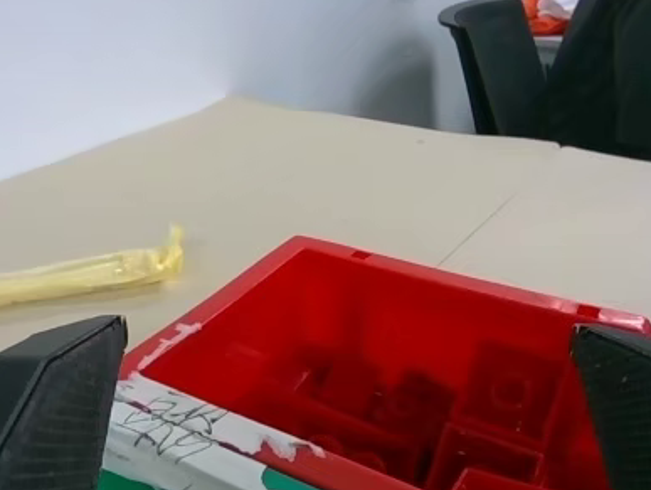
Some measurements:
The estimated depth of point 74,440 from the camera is 8 centimetres.
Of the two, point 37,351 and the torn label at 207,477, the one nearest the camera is point 37,351.
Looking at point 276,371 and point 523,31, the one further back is point 523,31.
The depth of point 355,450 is 24 centimetres.
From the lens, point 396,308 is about 28 centimetres away.
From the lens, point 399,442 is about 24 centimetres away.
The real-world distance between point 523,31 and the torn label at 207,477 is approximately 117 centimetres.
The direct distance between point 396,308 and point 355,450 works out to 6 centimetres.
